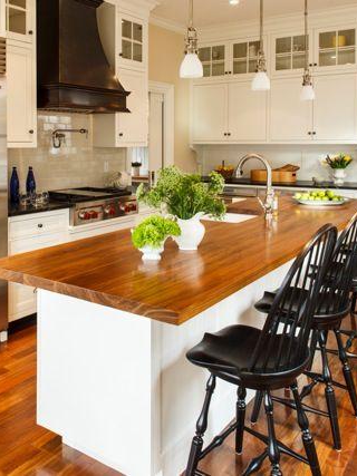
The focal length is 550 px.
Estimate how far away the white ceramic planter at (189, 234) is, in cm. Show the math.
Endpoints: (196, 214), (195, 250)
Real span ≈ 16.3 cm
Apparent span = √((196 - 195)² + (250 - 214)²) = 36 px
Depth = focal length × real span / apparent span = 550 × 16.3 / 36 = 249.0 cm
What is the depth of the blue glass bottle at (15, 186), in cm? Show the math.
Endpoints: (14, 166), (14, 206)
Real span ≈ 32.1 cm
Apparent span = 206 - 166 = 40 px
Depth = focal length × real span / apparent span = 550 × 32.1 / 40 = 441.4 cm
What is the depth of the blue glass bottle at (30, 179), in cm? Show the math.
Endpoints: (30, 166), (31, 195)
Real span ≈ 24.8 cm
Apparent span = √((31 - 30)² + (195 - 166)²) = 29 px
Depth = focal length × real span / apparent span = 550 × 24.8 / 29 = 470.3 cm
